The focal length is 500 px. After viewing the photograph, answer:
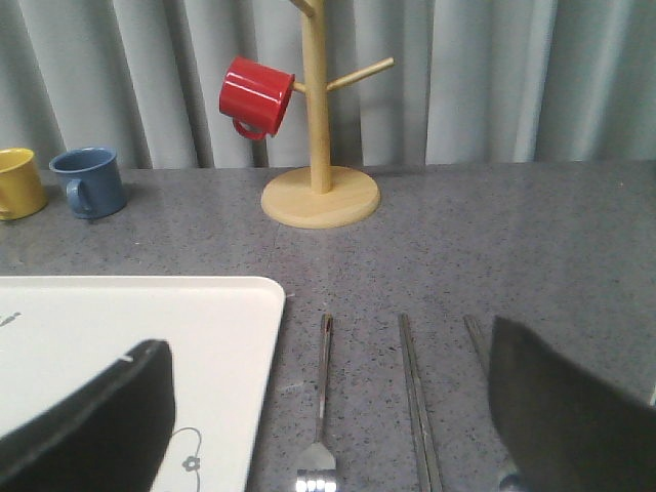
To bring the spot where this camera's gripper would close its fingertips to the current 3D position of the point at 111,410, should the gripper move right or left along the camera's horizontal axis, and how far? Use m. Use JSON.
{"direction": "left", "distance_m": 0.039}

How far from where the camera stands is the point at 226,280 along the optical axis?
1.583 feet

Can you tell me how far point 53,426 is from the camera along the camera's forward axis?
7.8 cm

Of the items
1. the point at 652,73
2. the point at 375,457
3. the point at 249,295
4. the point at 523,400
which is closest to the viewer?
the point at 523,400

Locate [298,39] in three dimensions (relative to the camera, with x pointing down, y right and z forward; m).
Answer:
(-0.254, -0.034, 0.662)

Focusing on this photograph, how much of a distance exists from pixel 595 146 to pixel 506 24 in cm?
21.1

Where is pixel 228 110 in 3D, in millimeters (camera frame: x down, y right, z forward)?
(-139, -109, 569)

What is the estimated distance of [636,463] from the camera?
6.6cm

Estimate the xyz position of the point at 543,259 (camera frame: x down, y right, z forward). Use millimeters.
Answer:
(26, 219, 508)

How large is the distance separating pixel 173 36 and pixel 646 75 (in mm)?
616

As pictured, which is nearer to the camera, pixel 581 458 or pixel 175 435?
pixel 581 458

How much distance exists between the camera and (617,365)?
1.272 feet

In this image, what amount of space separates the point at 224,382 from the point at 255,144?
17.16 inches

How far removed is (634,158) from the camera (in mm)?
702

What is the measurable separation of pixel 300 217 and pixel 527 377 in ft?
1.60

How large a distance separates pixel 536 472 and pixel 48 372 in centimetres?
40.5

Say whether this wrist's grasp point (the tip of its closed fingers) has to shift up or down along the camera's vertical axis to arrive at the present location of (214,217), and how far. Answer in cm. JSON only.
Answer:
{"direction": "up", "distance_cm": 5.2}

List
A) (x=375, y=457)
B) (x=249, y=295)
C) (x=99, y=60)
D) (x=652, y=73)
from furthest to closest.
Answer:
(x=99, y=60), (x=652, y=73), (x=249, y=295), (x=375, y=457)

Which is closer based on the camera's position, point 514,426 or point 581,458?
point 581,458

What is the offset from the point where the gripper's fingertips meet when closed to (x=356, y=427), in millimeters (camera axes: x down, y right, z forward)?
(103, 19, 236)

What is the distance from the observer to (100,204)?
61.6cm

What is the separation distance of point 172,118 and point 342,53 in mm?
257

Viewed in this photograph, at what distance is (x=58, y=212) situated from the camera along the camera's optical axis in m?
0.64

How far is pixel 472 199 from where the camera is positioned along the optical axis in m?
0.62

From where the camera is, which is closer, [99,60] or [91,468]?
[91,468]

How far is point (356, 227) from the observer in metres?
0.58

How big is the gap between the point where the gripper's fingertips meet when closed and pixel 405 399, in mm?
275
